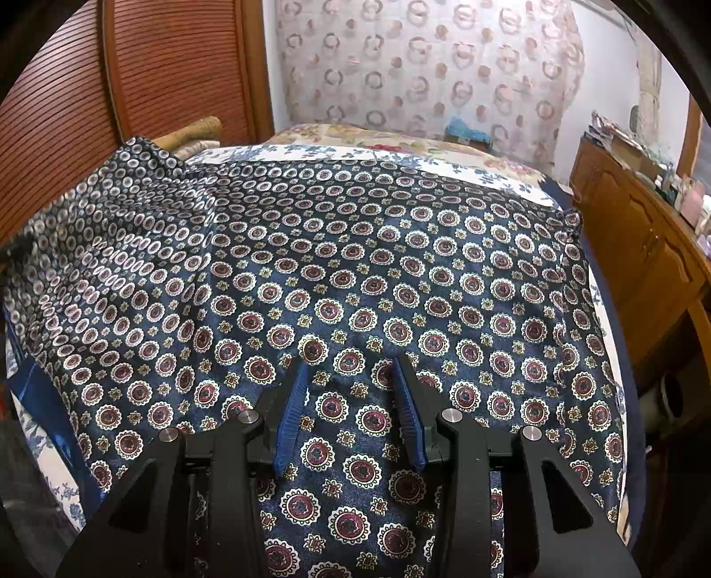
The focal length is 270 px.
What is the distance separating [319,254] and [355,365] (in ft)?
0.26

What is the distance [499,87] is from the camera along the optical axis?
1219 millimetres

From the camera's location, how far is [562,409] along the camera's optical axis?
94 millimetres

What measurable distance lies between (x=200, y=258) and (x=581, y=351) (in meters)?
0.25

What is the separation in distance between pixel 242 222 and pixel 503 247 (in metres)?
0.20

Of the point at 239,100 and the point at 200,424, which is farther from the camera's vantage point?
the point at 239,100

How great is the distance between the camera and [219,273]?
167 millimetres

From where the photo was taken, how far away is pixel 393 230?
0.18 metres

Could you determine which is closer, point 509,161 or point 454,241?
point 454,241

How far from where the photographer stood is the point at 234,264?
0.17 m

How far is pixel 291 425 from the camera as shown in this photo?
0.275 feet

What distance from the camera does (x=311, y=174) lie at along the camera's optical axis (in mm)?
253

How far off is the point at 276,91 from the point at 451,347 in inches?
94.52

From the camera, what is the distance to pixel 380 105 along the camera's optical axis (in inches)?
64.23

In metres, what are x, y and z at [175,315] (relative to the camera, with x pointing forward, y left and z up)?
(0.145, 0.107, -0.013)

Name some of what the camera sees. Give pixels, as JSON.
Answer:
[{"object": "wooden sideboard", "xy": [645, 249]}, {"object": "slatted wooden door", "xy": [133, 80]}]

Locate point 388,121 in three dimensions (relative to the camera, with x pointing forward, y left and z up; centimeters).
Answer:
(170.5, -29.3, 127.0)

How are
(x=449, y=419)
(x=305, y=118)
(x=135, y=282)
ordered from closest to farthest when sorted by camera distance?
(x=449, y=419) < (x=135, y=282) < (x=305, y=118)
